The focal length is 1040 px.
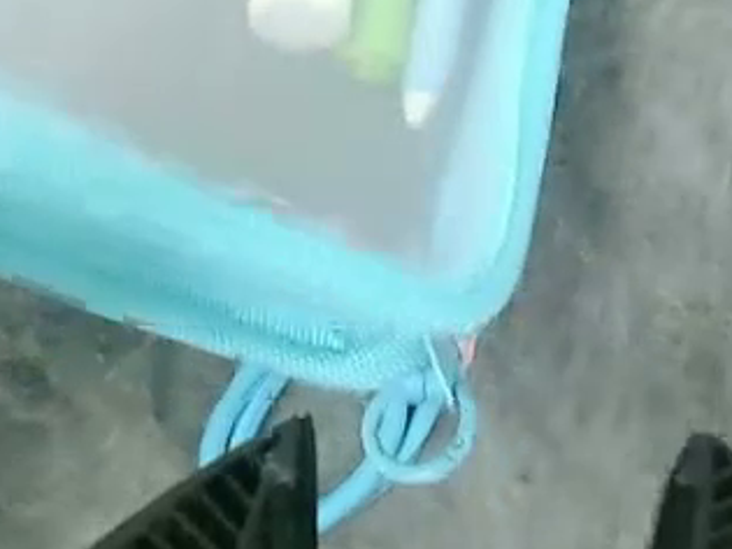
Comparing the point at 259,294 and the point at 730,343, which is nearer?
the point at 259,294

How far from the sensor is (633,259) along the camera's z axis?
26.3 cm

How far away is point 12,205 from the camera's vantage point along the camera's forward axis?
0.658ft

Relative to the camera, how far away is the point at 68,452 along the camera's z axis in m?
0.254

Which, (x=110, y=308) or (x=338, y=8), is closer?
(x=110, y=308)

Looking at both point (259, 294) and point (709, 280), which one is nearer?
point (259, 294)

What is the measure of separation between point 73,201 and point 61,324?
6.7cm

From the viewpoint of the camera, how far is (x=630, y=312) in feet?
0.860

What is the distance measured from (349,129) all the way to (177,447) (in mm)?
87

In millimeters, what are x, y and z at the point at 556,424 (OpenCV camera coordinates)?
(48, 38, 260)

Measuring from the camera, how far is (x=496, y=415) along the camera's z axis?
25.9 cm

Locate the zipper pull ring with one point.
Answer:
(414, 424)

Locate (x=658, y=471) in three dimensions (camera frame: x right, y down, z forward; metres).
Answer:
(0.073, 0.049, 0.260)

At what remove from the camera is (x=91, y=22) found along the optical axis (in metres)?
0.245

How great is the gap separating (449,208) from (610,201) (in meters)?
0.048

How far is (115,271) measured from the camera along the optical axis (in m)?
0.220

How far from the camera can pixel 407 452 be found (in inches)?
10.12

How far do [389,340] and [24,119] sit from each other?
0.287ft
